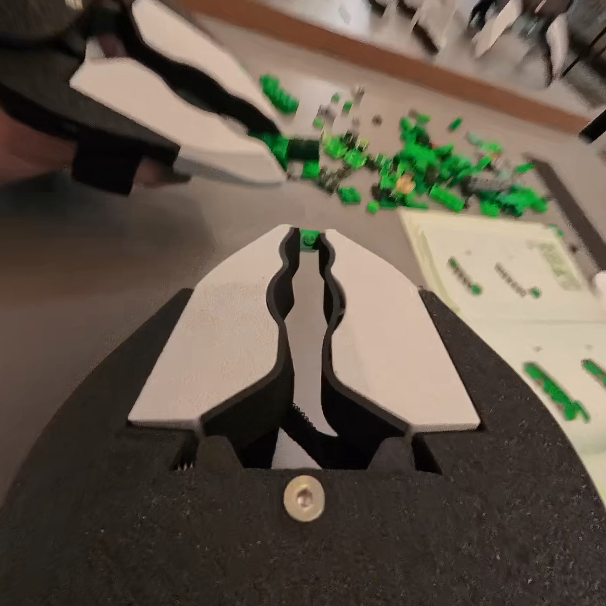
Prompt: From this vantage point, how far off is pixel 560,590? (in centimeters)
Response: I'd estimate 4.6 cm.

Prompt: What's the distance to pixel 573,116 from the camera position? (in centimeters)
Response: I'd say 48.6 cm.

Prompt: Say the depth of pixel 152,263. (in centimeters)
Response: Estimated at 19.6 cm.

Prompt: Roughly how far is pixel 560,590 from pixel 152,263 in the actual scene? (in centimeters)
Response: I'd say 19.7 cm.

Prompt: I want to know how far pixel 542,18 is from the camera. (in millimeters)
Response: Close to 461 mm.

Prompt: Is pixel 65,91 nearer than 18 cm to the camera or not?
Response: Yes.

